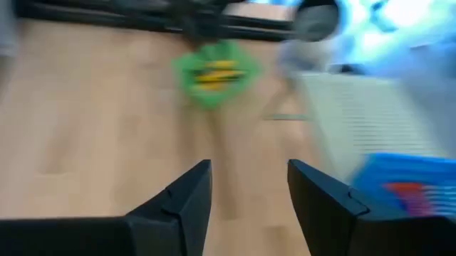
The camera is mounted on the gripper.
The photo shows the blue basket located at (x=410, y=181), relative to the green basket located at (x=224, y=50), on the right.
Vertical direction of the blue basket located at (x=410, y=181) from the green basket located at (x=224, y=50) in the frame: down
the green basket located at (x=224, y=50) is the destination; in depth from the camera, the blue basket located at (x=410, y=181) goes farther
